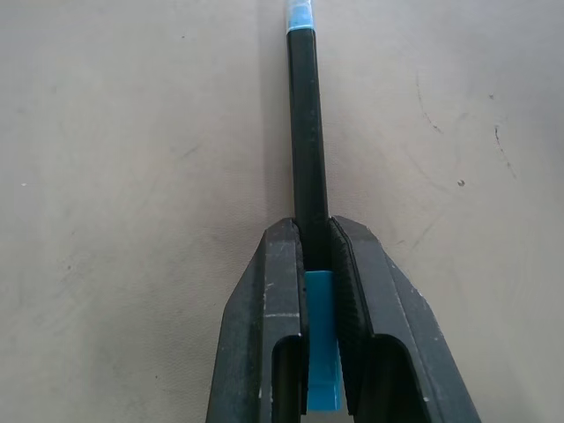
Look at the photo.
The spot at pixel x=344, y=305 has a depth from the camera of 2.9 in.
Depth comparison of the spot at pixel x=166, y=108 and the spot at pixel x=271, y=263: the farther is the spot at pixel x=166, y=108.
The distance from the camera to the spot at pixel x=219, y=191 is 4.2 in.
